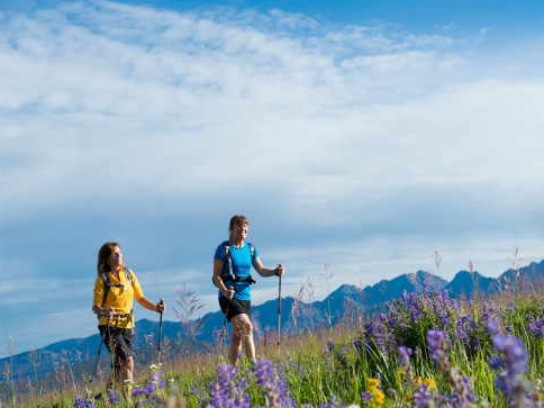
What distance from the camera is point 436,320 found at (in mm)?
7595

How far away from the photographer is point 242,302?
915 centimetres

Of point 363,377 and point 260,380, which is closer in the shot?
point 260,380

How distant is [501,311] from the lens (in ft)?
25.1

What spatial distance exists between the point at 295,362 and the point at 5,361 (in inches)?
210

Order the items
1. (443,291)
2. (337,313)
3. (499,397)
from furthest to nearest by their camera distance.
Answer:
(337,313) → (443,291) → (499,397)

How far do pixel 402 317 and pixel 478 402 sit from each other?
4.96 meters

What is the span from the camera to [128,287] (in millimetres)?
8933

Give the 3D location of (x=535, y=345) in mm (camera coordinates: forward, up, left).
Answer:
(6629, -1555, -2887)

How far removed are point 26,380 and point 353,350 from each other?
6.38 meters

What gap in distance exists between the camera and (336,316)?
12391 mm

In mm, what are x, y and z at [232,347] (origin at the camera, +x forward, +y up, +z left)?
(9035, -2072, 567)

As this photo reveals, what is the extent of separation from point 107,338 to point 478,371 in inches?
204

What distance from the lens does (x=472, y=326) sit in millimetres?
7232

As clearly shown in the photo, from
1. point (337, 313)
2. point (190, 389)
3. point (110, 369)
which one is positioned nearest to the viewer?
point (190, 389)

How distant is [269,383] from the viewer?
2.89 m

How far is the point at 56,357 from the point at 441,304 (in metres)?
7.44

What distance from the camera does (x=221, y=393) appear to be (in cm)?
363

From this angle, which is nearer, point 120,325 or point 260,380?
point 260,380

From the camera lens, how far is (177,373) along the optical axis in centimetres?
1066

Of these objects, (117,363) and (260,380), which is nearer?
(260,380)

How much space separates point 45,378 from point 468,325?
8146mm

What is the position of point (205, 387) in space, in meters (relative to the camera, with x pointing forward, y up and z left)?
(6.81, -1.99, 0.72)
